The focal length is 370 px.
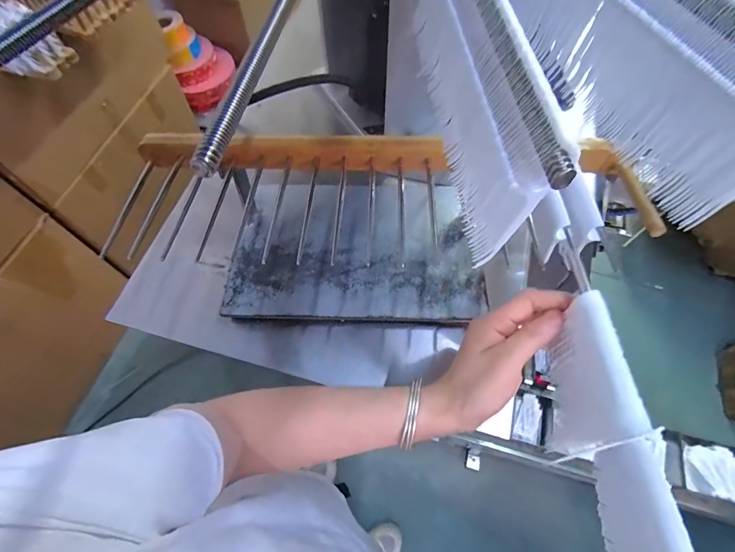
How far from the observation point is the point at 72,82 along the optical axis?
87.3cm

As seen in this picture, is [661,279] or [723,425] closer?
[723,425]

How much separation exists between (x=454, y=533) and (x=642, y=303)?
1.153m

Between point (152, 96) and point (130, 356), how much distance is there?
89.4 cm

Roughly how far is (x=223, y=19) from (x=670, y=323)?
213.5cm

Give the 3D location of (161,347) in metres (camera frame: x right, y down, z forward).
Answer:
(-0.762, 0.266, 1.358)

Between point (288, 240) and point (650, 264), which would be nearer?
point (288, 240)

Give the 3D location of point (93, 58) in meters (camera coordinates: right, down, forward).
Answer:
(-0.675, -0.534, 0.905)

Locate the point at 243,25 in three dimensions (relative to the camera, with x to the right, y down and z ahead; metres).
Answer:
(-0.513, -1.031, 1.515)

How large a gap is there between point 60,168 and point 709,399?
219.7 centimetres

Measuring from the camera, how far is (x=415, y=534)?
1.162 meters

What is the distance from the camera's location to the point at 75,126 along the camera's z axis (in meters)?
0.970

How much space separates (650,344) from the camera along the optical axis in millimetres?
1463

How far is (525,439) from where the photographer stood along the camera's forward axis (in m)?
0.944

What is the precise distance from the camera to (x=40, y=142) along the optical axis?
36.12 inches

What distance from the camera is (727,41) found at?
0.147 m

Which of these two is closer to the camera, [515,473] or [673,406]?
[515,473]

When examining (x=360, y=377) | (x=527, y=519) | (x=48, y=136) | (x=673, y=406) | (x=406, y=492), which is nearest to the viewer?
(x=360, y=377)

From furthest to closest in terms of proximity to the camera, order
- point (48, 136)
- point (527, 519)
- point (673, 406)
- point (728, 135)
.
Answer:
point (673, 406), point (527, 519), point (48, 136), point (728, 135)

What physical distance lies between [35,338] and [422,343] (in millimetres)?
1178

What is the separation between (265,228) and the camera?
1.531 ft

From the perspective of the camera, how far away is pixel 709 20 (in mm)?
151

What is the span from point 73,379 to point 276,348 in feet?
3.822
